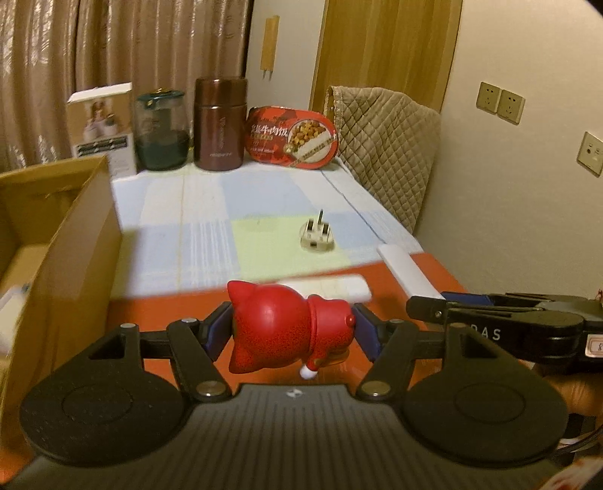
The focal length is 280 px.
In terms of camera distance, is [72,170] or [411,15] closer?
[72,170]

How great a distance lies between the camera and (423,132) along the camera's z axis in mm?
772

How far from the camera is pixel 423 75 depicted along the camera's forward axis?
72.3 centimetres

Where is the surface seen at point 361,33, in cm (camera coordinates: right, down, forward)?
(17.7, -54.7, 58.6)

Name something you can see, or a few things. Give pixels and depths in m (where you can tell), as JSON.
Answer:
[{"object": "brown metal flask", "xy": [219, 124], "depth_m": 0.510}, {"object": "red oval food pack", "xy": [292, 138], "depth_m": 0.592}, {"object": "dark glass jar", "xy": [161, 130]}, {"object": "worktop", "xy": [211, 211], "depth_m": 0.441}, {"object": "white carton", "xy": [101, 124], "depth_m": 0.410}, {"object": "open cardboard box", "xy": [57, 234], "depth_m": 0.153}]

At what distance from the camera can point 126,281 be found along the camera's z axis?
298 mm

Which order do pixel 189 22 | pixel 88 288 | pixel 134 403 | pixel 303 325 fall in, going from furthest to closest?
pixel 189 22 > pixel 88 288 > pixel 303 325 > pixel 134 403

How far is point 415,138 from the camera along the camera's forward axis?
774 mm

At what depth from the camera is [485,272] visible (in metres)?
0.77

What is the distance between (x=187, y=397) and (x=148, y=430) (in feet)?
0.05

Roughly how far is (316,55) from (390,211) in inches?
21.15

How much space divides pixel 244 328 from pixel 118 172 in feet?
1.73

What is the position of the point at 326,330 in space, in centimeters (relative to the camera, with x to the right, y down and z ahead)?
(1.5, 4.4, 13.0)

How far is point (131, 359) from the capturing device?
0.216ft

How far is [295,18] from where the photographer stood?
2.190 ft

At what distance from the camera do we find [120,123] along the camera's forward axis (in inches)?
16.97

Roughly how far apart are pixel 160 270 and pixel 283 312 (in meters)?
0.26

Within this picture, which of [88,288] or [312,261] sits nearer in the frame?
[88,288]
